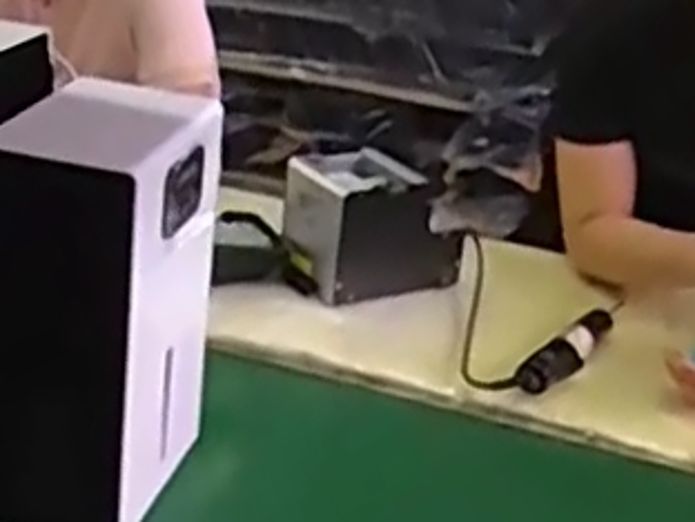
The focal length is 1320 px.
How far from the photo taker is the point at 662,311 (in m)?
1.599

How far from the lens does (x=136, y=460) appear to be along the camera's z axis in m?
1.143

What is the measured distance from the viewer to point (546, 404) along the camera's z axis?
1.411m

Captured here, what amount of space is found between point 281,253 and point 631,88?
0.487 m

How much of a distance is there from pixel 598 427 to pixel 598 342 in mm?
171

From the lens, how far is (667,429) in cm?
138.7

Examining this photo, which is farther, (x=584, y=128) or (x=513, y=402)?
(x=584, y=128)

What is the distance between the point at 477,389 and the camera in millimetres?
1410

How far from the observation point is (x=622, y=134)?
1681mm

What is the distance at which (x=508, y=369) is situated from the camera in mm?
1455

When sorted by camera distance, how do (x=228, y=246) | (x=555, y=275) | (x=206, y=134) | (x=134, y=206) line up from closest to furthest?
(x=134, y=206) → (x=206, y=134) → (x=228, y=246) → (x=555, y=275)

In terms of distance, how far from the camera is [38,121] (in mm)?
1072

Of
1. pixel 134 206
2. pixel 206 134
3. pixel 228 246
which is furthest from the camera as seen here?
pixel 228 246

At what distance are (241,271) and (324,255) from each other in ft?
0.338

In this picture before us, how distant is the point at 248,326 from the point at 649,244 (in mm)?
512

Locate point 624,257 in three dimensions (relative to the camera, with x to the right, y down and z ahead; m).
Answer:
(0.340, -0.004, 1.656)

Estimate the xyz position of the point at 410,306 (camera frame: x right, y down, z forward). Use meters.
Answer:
(0.076, 0.055, 1.596)

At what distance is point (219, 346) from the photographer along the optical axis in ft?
4.875

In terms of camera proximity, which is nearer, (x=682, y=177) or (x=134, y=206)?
(x=134, y=206)

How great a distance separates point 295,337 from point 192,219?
1.341ft

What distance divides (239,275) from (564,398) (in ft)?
1.400

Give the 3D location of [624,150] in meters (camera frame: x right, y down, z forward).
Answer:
(0.345, -0.137, 1.683)

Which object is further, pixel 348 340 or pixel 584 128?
pixel 584 128
